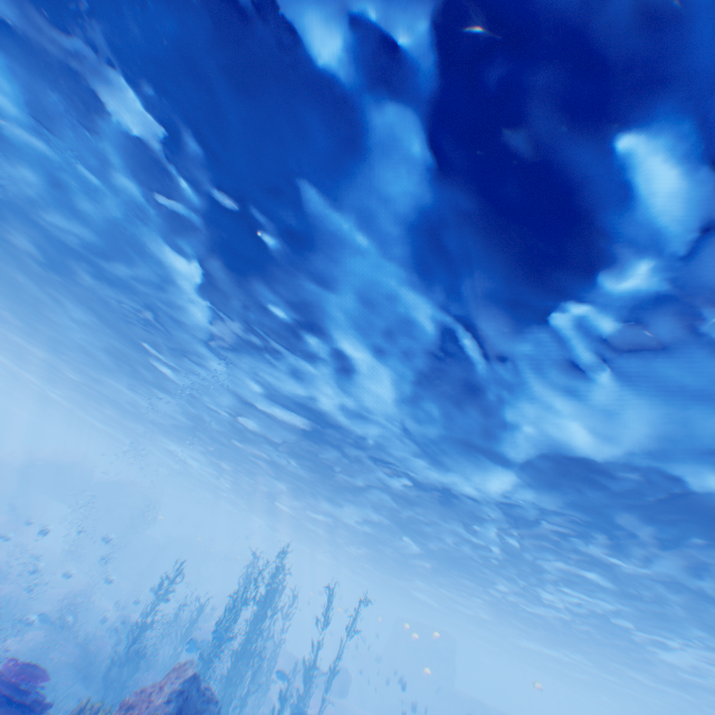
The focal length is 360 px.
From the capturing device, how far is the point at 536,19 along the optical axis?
167 inches

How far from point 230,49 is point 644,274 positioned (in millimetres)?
7687

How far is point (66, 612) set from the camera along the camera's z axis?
23.5 meters

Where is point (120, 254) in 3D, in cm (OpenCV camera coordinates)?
(-778, -339, 1171)

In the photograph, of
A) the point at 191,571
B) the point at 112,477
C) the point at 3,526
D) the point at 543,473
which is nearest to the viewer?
the point at 543,473

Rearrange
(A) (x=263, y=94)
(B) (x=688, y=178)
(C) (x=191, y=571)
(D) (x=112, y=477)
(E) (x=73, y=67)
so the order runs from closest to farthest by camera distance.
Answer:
(B) (x=688, y=178), (A) (x=263, y=94), (E) (x=73, y=67), (D) (x=112, y=477), (C) (x=191, y=571)

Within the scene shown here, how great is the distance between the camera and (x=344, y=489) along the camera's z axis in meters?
21.7

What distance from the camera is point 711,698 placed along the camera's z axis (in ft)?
81.2

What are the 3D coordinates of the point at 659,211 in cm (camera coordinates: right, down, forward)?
(438, -211, 518)

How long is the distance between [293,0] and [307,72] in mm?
804

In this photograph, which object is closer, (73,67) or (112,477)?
(73,67)

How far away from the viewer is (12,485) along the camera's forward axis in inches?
1277

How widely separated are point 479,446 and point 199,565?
53818 millimetres

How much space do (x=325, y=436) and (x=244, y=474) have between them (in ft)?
53.8

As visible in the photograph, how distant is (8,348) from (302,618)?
52.3 metres

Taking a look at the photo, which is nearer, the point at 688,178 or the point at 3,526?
the point at 688,178

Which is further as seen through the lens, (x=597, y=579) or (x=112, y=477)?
(x=112, y=477)

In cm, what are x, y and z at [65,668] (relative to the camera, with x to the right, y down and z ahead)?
(-1278, 1361, 1564)

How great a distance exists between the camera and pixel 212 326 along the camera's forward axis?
12.9 meters

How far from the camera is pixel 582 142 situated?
194 inches

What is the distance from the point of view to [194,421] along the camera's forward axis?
23.4 m

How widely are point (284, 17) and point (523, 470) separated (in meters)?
12.9

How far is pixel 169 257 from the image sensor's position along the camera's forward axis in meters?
10.8
